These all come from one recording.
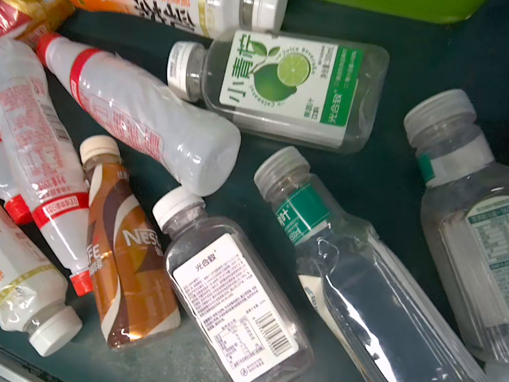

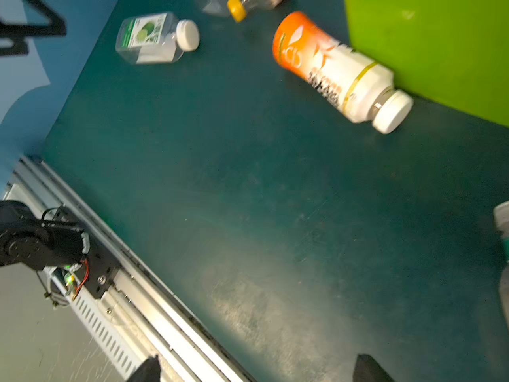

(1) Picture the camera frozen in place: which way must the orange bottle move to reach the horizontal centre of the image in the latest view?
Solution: Left.
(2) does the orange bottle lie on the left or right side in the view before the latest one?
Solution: Left.
